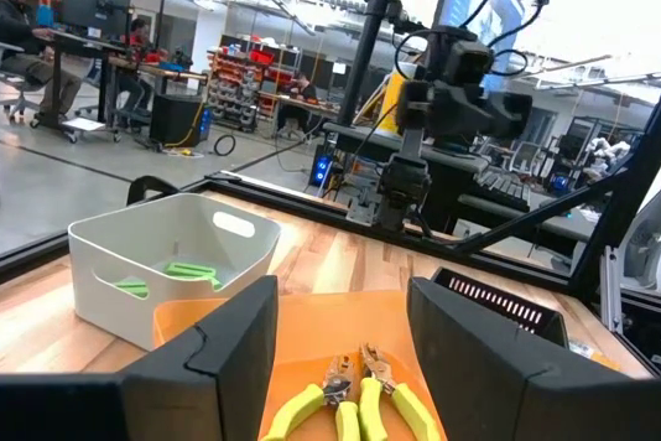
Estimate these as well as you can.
The gripper's vertical error to the orange bin seen at (329, 322), expressed in its own frame, is 17.0 cm down.
Measured from the camera, the orange bin seen at (329, 322) is 39.0 cm away.
